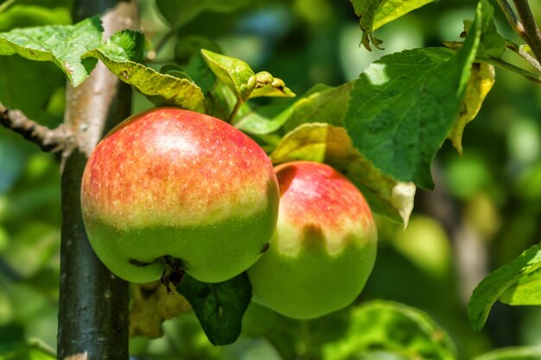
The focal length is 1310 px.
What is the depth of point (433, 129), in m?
0.44
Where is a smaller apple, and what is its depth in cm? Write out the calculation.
Location: (315, 244)
Edge pixels: (300, 317), (331, 168)
Apparent size = sqrt((331 - 300)^2 + (317 - 168)^2) = 152 px
True size ≈ 5.9 cm
Distance = focal length * true size / apparent size = 1310 * 5.9 / 152 = 50.8 cm
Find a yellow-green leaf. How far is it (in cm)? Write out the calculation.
Location: (472, 100)
Edge pixels: (453, 145), (487, 64)
Apparent size = sqrt((487 - 453)^2 + (145 - 64)^2) = 88 px
True size ≈ 3.4 cm
Distance = focal length * true size / apparent size = 1310 * 3.4 / 88 = 50.6 cm
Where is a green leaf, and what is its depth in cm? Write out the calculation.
Location: (349, 166)
Edge pixels: (290, 131), (411, 207)
Apparent size = sqrt((411 - 290)^2 + (207 - 131)^2) = 143 px
True size ≈ 5.9 cm
Distance = focal length * true size / apparent size = 1310 * 5.9 / 143 = 54.0 cm
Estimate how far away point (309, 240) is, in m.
0.50
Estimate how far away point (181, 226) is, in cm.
45.7
